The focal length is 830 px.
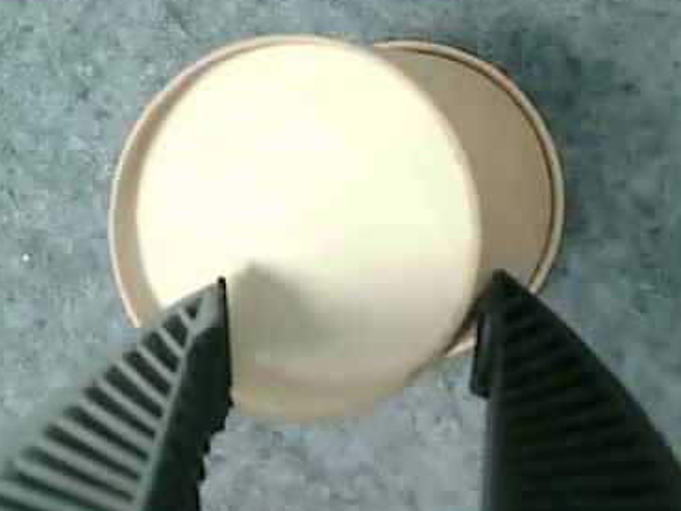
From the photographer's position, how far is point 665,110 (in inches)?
6.77

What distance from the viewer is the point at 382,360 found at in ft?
0.425

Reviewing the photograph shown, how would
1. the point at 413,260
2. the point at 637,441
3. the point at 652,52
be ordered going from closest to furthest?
the point at 637,441 → the point at 413,260 → the point at 652,52

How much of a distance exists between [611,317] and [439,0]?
76mm

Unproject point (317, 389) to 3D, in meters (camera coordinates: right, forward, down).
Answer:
(-0.004, 0.132, 0.021)

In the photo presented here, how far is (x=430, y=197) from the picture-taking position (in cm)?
12.4

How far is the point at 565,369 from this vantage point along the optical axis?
0.107 metres

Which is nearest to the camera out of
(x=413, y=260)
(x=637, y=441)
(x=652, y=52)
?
(x=637, y=441)

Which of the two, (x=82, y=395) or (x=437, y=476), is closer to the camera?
(x=82, y=395)

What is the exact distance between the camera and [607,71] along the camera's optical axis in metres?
0.173

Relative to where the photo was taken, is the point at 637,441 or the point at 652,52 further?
the point at 652,52

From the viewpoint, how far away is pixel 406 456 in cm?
19.1

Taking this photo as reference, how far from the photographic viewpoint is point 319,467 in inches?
7.65

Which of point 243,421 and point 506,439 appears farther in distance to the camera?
point 243,421

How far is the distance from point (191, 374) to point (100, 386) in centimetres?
1.2

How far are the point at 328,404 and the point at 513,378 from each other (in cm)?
3.6

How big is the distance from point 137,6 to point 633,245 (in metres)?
0.119

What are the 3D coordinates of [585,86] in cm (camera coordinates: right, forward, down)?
(5.1, 17.4, -3.5)

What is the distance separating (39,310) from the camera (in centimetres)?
19.8

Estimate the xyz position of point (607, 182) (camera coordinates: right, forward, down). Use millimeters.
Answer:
(56, 176, -15)

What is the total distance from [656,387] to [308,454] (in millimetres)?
77

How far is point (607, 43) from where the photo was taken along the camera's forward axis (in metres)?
0.172
